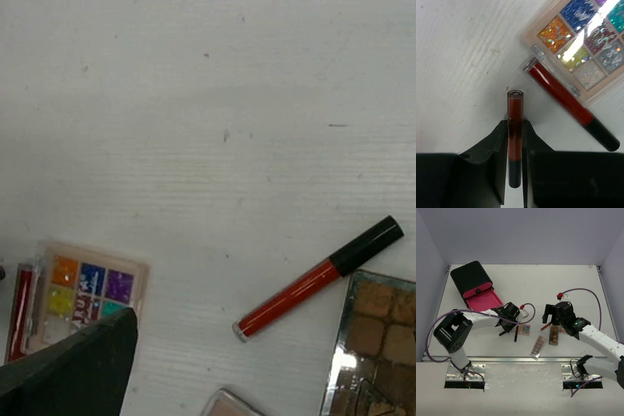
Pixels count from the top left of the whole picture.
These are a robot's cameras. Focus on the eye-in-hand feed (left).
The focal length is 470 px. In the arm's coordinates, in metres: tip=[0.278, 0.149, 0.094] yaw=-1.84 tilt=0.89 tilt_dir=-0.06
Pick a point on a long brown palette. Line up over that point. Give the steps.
Long brown palette: at (378, 398)
Spot straight below the gripper: (324, 298)
Offset right in the picture ~ 0.028 m
Offset up in the picture ~ -0.051 m
Picture right, in the arm's axes = (cos(yaw), sin(yaw)) = (cos(-1.84), sin(-1.84)) = (-0.266, -0.964)
Picture up, in the arm's axes = (-sin(yaw), cos(yaw)) = (0.964, -0.266)
Move = offset right * picture right + offset up * picture up = 0.028 * (-0.266, -0.964) + (-0.051) * (0.964, -0.266) = (-0.057, -0.013) m
Target = tip + move = (0.278, 0.149) + (-0.057, -0.013) = (0.221, 0.136) m
Length of the move = sqrt((-0.057)**2 + (-0.013)**2) = 0.058 m
Lined up before moving (within 0.02 m)? 0.058 >= 0.02, so no
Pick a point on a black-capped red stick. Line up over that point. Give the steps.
Black-capped red stick: at (322, 279)
Spot straight below the gripper: (324, 298)
Offset right in the picture ~ 0.000 m
Offset up in the picture ~ 0.010 m
Picture right, in the arm's axes = (cos(yaw), sin(yaw)) = (cos(-1.84), sin(-1.84)) = (-0.266, -0.964)
Picture up, in the arm's axes = (-sin(yaw), cos(yaw)) = (0.964, -0.266)
Move = offset right * picture right + offset up * picture up = 0.000 * (-0.266, -0.964) + 0.010 * (0.964, -0.266) = (0.010, -0.003) m
Target = tip + move = (0.278, 0.149) + (0.010, -0.003) = (0.288, 0.146) m
Length of the move = sqrt(0.010**2 + (-0.003)**2) = 0.010 m
Lined up before moving (within 0.02 m)? 0.010 < 0.02, so yes
